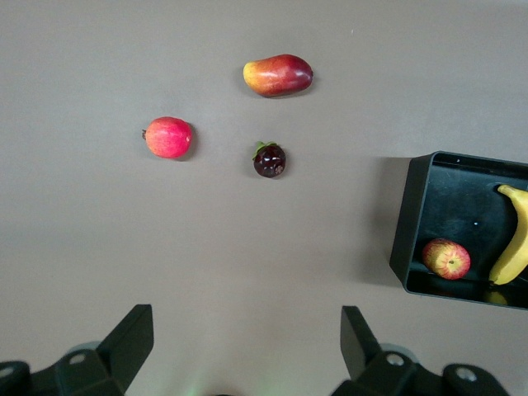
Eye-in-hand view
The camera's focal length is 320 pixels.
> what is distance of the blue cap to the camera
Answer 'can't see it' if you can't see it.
can't see it
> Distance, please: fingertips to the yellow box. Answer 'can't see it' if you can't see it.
can't see it
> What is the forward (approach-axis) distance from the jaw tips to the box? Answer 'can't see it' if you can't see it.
Approx. 14.1 inches
